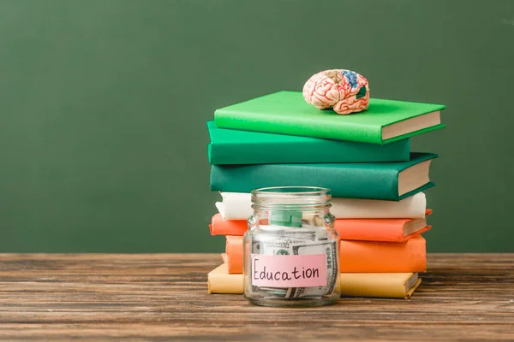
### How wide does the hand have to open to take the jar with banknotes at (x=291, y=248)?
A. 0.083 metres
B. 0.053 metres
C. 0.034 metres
A

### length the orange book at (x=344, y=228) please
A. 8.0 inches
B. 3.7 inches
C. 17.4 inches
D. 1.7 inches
A

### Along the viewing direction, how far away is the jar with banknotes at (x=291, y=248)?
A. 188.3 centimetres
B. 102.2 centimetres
B

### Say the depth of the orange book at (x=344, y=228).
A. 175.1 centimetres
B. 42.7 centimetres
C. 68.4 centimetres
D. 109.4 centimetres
D

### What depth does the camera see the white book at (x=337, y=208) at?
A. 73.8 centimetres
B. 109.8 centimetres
B

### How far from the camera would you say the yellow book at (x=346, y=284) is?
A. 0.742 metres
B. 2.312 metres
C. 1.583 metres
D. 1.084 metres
D

